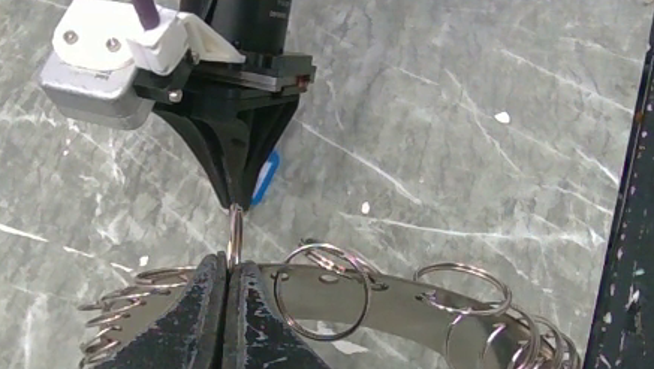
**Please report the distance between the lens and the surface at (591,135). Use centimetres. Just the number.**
40.6

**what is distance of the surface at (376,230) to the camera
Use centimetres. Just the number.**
39.1

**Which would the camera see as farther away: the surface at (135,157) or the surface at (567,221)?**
surface at (135,157)

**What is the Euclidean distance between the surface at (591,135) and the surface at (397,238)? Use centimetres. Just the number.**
13.4

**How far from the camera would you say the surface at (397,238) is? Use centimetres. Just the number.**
38.5

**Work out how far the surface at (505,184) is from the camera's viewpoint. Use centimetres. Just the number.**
39.6

